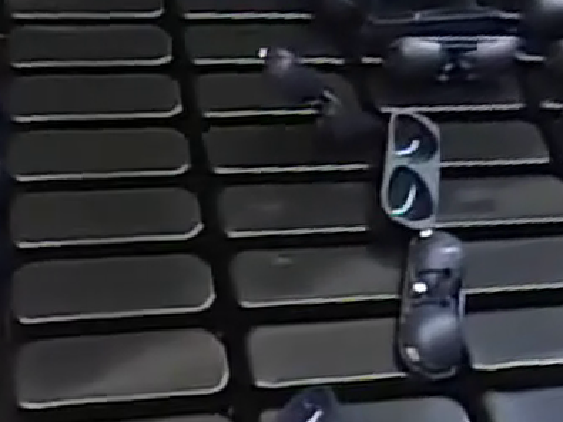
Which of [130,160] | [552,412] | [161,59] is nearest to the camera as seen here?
[552,412]

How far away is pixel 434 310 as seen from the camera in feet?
1.115

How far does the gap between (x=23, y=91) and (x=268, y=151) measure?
0.320 feet

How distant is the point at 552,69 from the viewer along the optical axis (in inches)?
17.51

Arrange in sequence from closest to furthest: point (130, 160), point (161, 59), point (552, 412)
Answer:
point (552, 412)
point (130, 160)
point (161, 59)

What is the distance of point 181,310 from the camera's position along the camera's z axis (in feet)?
1.110

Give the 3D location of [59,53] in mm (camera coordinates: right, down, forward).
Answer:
(-89, -63, 418)

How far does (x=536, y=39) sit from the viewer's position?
46.8 cm

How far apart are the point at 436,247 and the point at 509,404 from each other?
0.059 metres

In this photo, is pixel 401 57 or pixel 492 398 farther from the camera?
pixel 401 57

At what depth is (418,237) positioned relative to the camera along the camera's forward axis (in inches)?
14.34

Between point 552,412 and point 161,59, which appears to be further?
point 161,59

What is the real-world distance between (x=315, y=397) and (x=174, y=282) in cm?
6.4

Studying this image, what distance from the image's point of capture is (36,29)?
1.385 feet

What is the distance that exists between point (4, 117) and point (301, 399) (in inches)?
6.46

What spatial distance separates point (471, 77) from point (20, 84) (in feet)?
0.596

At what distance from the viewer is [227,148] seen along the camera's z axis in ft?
1.290

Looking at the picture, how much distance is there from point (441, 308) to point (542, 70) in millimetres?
151

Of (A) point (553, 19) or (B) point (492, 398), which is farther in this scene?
(A) point (553, 19)

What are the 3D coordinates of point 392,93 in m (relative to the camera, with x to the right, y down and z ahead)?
(0.046, -0.048, 0.434)

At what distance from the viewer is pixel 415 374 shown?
333 millimetres

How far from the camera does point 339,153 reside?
0.395 m

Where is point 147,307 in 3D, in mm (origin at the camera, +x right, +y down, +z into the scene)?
(-43, 31, 337)
